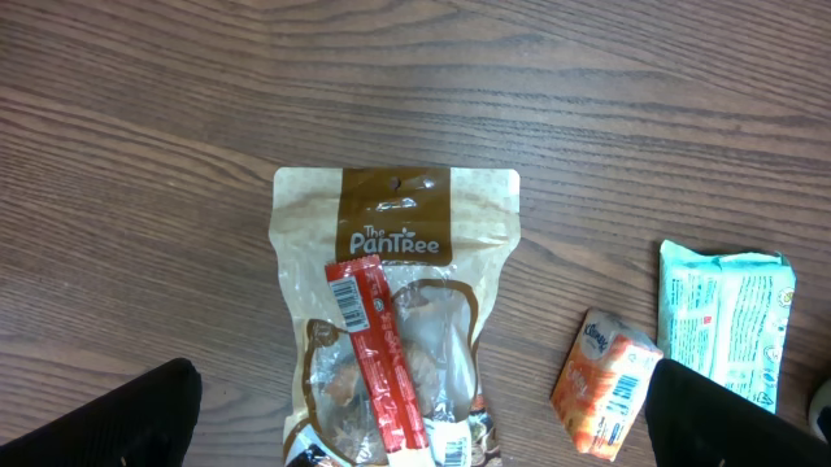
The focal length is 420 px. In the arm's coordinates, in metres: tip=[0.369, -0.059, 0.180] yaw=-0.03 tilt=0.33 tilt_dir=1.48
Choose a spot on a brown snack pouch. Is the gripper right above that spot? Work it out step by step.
Brown snack pouch: at (388, 247)
Spot straight below the gripper: (410, 255)
Error right in the picture ≈ -0.013 m
Error up in the picture ≈ 0.005 m
Picture right, in the arm's axes = (cos(yaw), sin(yaw)) = (cos(-0.03), sin(-0.03)) = (1.000, -0.030)
Picture up, in the arm's axes = (-sin(yaw), cos(yaw)) = (0.030, 1.000)
Move = error right · picture right + error up · picture up = -0.013 · (1.000, -0.030) + 0.005 · (0.030, 1.000) = (-0.013, 0.005) m
Goal = tip + move = (0.369, -0.059) + (-0.013, 0.005) = (0.356, -0.054) m
Distance to move = √((-0.013)² + 0.005²) = 0.014 m
Lined up (within 0.02 m)? 0.014 < 0.02, so yes
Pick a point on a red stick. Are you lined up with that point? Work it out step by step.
Red stick: at (377, 357)
Spot straight below the gripper: (410, 255)
Error right in the picture ≈ -0.019 m
Error up in the picture ≈ -0.062 m
Picture right, in the arm's axes = (cos(yaw), sin(yaw)) = (cos(-0.03), sin(-0.03)) = (1.000, -0.030)
Picture up, in the arm's axes = (-sin(yaw), cos(yaw)) = (0.030, 1.000)
Move = error right · picture right + error up · picture up = -0.019 · (1.000, -0.030) + (-0.062) · (0.030, 1.000) = (-0.021, -0.061) m
Goal = tip + move = (0.369, -0.059) + (-0.021, -0.061) = (0.348, -0.120) m
Distance to move = √((-0.021)² + (-0.061)²) = 0.065 m
Lined up (within 0.02 m)? 0.065 ≥ 0.02, so no
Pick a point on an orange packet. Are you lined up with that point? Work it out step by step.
Orange packet: at (608, 382)
Spot straight below the gripper: (410, 255)
Error right in the picture ≈ 0.114 m
Error up in the picture ≈ -0.069 m
Picture right, in the arm's axes = (cos(yaw), sin(yaw)) = (cos(-0.03), sin(-0.03)) = (1.000, -0.030)
Picture up, in the arm's axes = (-sin(yaw), cos(yaw)) = (0.030, 1.000)
Move = error right · picture right + error up · picture up = 0.114 · (1.000, -0.030) + (-0.069) · (0.030, 1.000) = (0.112, -0.072) m
Goal = tip + move = (0.369, -0.059) + (0.112, -0.072) = (0.481, -0.131) m
Distance to move = √(0.112² + (-0.072)²) = 0.133 m
Lined up (within 0.02 m)? 0.133 ≥ 0.02, so no
